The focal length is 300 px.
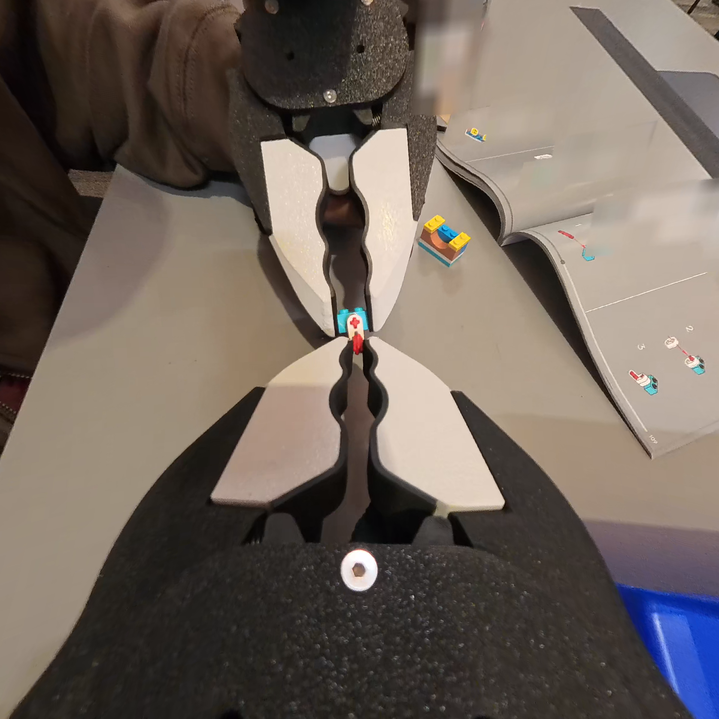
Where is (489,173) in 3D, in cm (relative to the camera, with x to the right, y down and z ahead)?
(10.9, -15.7, 25.4)

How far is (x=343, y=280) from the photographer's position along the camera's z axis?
0.225 m

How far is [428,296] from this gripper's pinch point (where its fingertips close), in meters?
0.102

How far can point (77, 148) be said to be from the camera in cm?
23.2

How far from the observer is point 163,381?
18.5 centimetres

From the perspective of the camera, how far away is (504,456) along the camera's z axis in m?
0.075

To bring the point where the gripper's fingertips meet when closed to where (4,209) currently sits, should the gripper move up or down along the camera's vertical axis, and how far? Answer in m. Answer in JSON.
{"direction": "up", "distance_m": 0.093}

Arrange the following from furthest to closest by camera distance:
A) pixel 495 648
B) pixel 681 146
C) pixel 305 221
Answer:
pixel 681 146, pixel 305 221, pixel 495 648

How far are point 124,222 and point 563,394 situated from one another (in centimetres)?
34.3

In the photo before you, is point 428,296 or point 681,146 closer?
point 428,296

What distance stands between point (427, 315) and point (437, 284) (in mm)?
30

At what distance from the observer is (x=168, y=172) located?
9.25 inches

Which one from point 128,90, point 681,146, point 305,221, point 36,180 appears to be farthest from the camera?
point 681,146

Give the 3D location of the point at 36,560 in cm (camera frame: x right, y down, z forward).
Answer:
(-15.4, 9.6, 14.4)

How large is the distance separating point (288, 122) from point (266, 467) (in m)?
0.156

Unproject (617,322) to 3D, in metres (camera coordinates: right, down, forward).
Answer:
(0.176, -0.025, 0.206)

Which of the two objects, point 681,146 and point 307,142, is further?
point 681,146

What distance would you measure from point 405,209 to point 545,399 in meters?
0.148

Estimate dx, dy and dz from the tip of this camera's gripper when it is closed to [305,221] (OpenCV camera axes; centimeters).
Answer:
(-2.5, -5.6, -0.4)

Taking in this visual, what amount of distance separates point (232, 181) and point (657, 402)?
0.357 m

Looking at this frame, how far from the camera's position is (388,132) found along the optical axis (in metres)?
0.138

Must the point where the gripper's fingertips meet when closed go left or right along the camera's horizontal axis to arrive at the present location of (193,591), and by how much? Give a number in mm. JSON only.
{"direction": "left", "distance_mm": 26}

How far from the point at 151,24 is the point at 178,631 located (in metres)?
0.312

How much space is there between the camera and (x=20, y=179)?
212 millimetres

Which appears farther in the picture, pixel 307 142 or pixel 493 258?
pixel 493 258

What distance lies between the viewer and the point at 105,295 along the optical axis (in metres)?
0.206

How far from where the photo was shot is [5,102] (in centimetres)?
19.3
